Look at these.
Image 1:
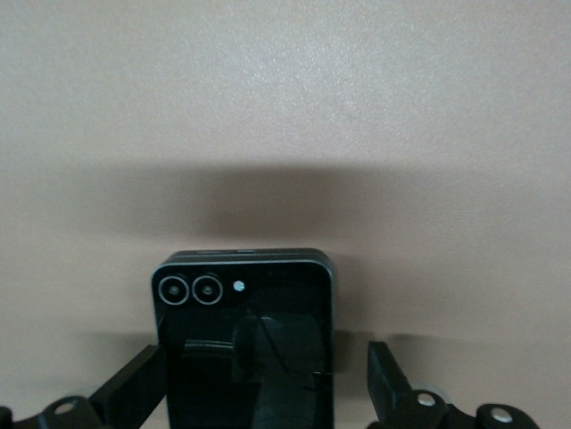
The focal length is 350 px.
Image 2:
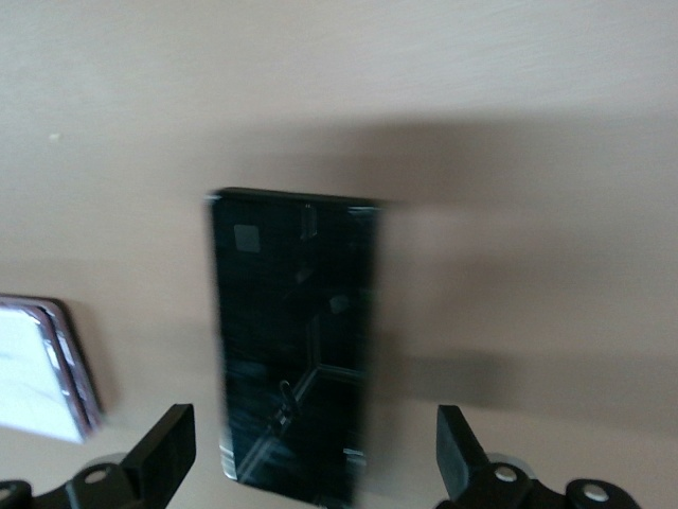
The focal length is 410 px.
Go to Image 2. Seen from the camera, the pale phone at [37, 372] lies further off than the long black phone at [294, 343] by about 62 millimetres.
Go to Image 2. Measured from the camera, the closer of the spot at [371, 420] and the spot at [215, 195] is the spot at [215, 195].
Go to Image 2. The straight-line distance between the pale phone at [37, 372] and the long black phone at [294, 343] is 166 millimetres.
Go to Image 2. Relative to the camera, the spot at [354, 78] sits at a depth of 140 millimetres.
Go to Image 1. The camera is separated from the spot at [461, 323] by 148 millimetres.
